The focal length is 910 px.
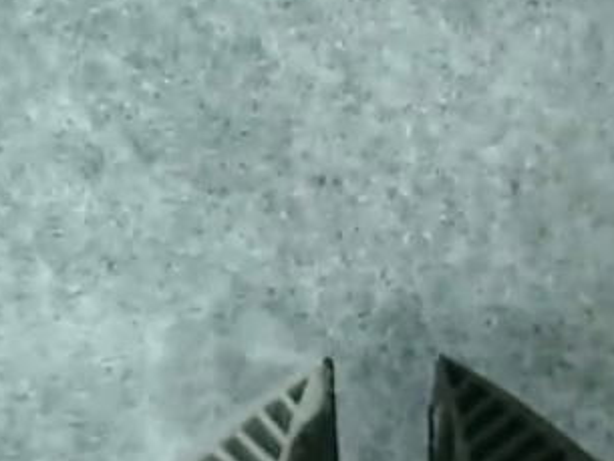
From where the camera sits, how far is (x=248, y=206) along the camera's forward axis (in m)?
0.144

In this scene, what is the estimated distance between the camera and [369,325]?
142 mm

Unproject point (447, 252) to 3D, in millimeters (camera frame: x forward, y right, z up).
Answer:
(141, 22, -3)

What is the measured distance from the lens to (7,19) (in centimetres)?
14.8

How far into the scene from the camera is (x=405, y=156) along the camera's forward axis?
142 millimetres

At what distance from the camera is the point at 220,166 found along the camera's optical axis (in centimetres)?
14.5

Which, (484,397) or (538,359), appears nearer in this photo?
(484,397)

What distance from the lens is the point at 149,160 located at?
0.477 feet

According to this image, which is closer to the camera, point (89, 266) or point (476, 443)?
point (476, 443)

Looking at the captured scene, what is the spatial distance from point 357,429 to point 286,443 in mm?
34

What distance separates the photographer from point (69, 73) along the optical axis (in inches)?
5.79

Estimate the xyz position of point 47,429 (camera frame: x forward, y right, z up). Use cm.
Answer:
(14.5, -3.9, -3.1)

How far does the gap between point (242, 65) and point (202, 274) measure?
33 mm

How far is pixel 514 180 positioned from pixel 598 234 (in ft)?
0.052

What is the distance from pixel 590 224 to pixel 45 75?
0.087 meters

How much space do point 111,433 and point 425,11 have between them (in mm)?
81

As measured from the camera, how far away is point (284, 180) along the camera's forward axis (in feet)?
0.471

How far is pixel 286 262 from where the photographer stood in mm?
143

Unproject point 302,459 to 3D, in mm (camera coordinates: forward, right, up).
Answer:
(109, -1, -28)
